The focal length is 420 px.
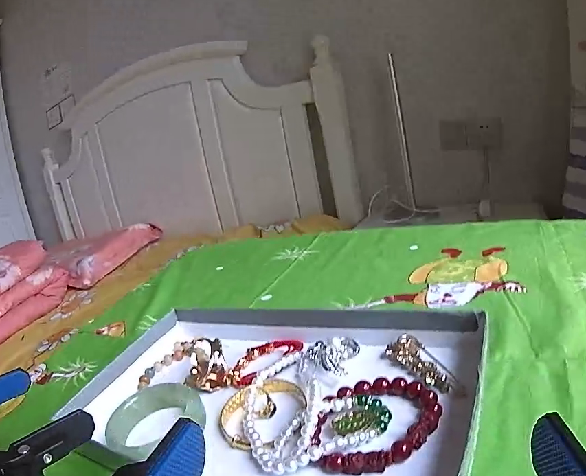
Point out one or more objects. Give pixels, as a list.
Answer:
- jade bangle (155, 414)
- pearl necklace (285, 438)
- dark red bead bracelet (402, 424)

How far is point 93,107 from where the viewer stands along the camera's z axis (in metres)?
1.626

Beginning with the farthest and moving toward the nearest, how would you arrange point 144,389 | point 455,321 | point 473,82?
point 473,82, point 144,389, point 455,321

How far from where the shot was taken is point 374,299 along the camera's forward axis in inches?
15.53

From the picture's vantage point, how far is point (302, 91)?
1.241 metres

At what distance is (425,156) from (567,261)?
857 mm

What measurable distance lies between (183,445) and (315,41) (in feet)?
4.088

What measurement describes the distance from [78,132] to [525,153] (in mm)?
1761

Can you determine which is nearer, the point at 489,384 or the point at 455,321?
the point at 489,384

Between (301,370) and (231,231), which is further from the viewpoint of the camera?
(231,231)

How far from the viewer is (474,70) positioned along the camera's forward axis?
104.0 centimetres

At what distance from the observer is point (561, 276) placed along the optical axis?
1.119ft

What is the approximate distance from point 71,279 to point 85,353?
43.10 inches

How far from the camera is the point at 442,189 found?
3.885 ft

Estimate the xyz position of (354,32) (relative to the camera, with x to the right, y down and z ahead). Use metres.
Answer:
(0.155, -0.616, 1.150)

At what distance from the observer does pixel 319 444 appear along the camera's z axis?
21.1 cm

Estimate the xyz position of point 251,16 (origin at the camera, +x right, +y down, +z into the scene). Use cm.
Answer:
(-16.5, -73.6, 126.8)

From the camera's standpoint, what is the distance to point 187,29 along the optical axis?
1.385m
